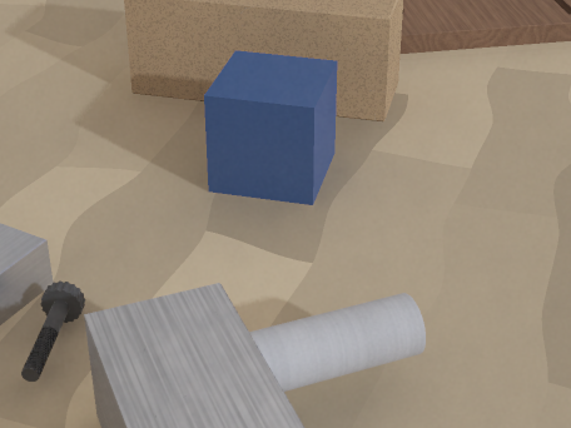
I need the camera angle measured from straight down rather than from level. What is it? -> Roughly 57°
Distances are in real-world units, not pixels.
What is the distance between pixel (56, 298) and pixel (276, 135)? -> Roughly 0.110 m
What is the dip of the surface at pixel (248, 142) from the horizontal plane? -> Roughly 90°
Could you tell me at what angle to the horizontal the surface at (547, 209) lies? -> Roughly 0°
